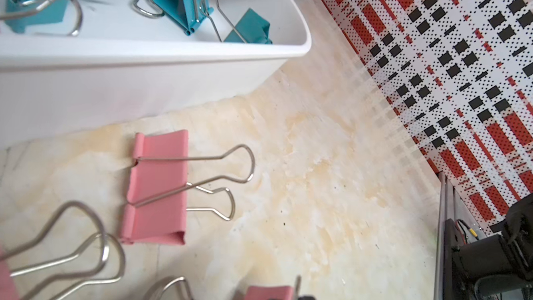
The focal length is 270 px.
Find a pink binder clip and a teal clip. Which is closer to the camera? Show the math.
Pink binder clip: pixel (156, 209), depth ≈ 11.8 cm
Teal clip: pixel (252, 26), depth ≈ 18.6 cm
Compare the depths: 11.8 < 18.6
Closer to the camera: pink binder clip
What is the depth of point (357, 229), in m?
0.250
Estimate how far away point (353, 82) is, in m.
0.462
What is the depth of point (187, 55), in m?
0.099
